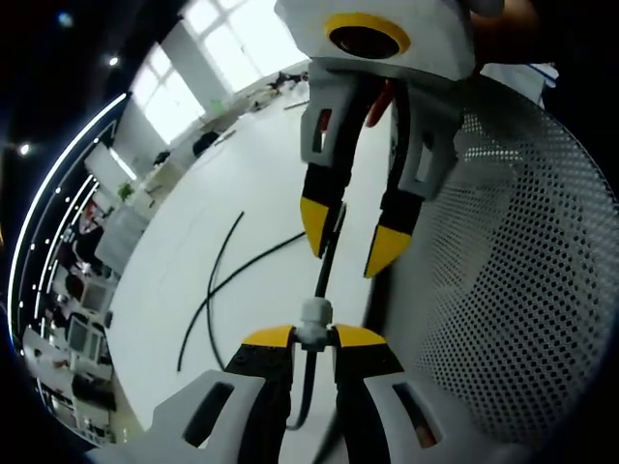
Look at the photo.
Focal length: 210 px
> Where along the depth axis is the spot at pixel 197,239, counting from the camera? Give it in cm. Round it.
51 centimetres
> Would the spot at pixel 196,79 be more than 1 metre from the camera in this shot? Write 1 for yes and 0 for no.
1
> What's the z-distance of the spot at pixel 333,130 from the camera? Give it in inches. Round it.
4 inches
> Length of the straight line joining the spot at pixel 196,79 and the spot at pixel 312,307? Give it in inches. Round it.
128 inches
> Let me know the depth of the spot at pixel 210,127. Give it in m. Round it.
2.42 metres
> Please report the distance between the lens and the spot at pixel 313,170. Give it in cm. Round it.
12 centimetres
